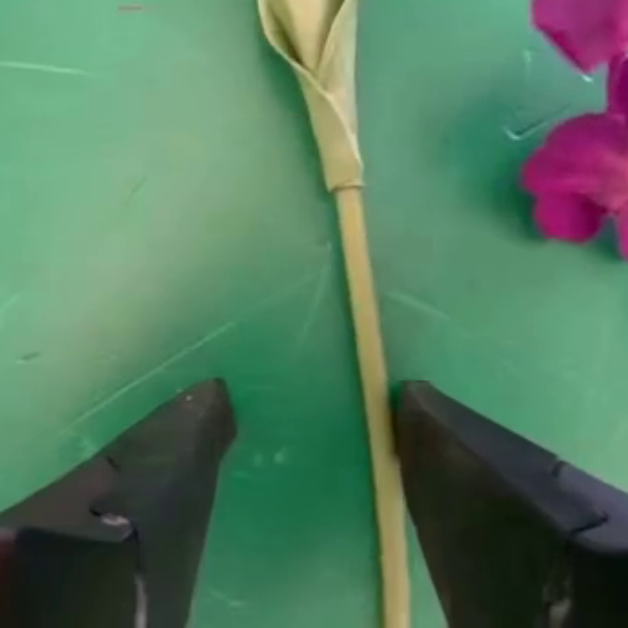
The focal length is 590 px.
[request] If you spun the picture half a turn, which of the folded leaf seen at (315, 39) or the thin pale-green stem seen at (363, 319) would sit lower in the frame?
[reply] The folded leaf
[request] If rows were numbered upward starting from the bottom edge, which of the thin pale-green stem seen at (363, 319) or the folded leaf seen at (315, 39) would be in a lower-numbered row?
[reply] The thin pale-green stem
